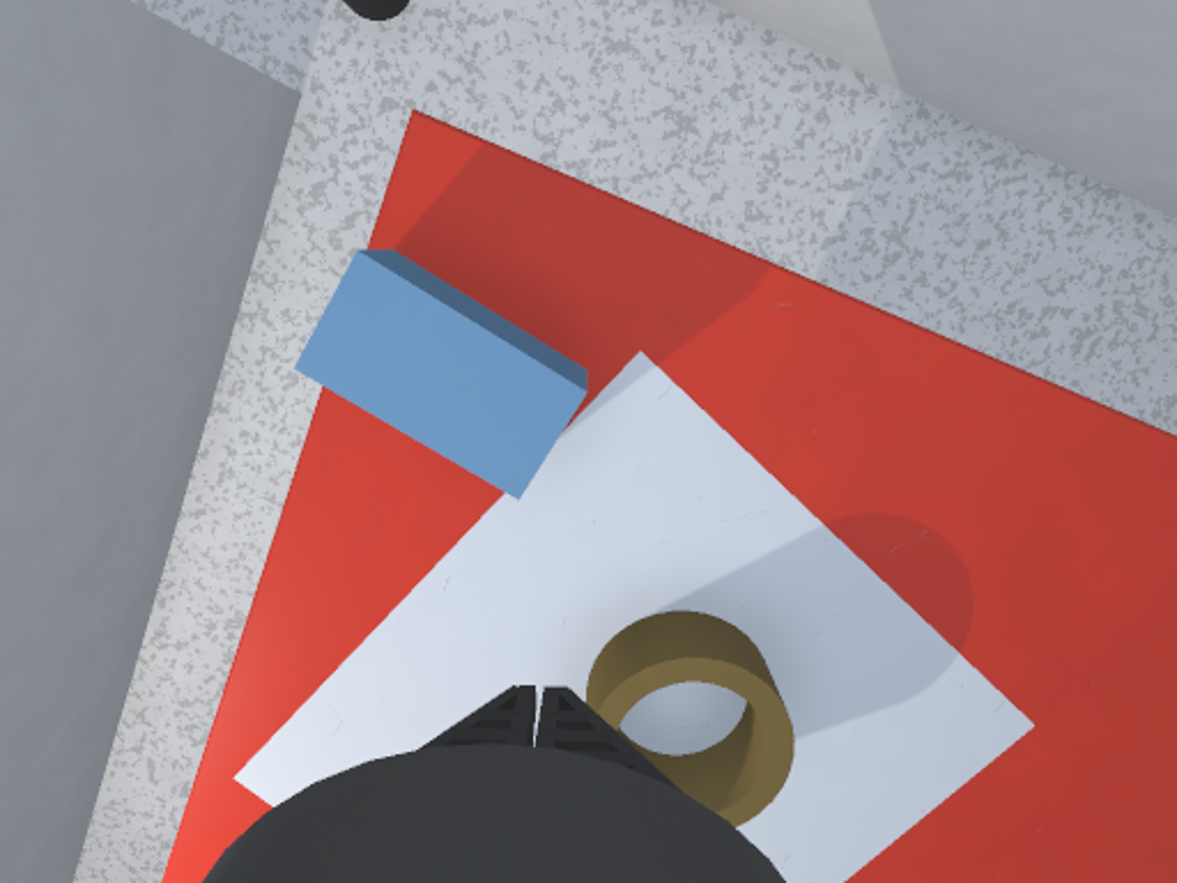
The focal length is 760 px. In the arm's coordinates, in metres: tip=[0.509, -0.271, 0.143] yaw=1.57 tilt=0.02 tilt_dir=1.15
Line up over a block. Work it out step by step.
Block: pixel (442, 369)
Where the gripper would land: (563, 438)
Error right in the image ~ -0.049 m
Error up in the image ~ 0.044 m
Image right, in the arm's axes = (cos(yaw), sin(yaw)) = (cos(1.57), sin(1.57)) = (0.001, 1.000)
Image up, in the arm's axes = (-sin(yaw), cos(yaw)) = (-1.000, 0.001)
Move = error right * image right + error up * image up = -0.049 * (0.001, 1.000) + 0.044 * (-1.000, 0.001) = (-0.044, -0.049) m
New position = tip + move = (0.509, -0.271) + (-0.044, -0.049) = (0.465, -0.320) m
Distance to move = sqrt((-0.044)**2 + (-0.049)**2) = 0.066 m
Already lined up (within 0.02 m)? 0.066 >= 0.02, so no
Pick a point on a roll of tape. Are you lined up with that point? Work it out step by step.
Roll of tape: pixel (702, 656)
Where the gripper would land: (563, 438)
Error right in the image ~ 0.067 m
Error up in the image ~ -0.094 m
Image right, in the arm's axes = (cos(yaw), sin(yaw)) = (cos(1.57), sin(1.57)) = (0.001, 1.000)
Image up, in the arm's axes = (-sin(yaw), cos(yaw)) = (-1.000, 0.001)
Move = error right * image right + error up * image up = 0.067 * (0.001, 1.000) + (-0.094) * (-1.000, 0.001) = (0.094, 0.067) m
New position = tip + move = (0.509, -0.271) + (0.094, 0.067) = (0.603, -0.204) m
Distance to move = sqrt(0.094**2 + 0.067**2) = 0.115 m
Lined up (within 0.02 m)? 0.115 >= 0.02, so no
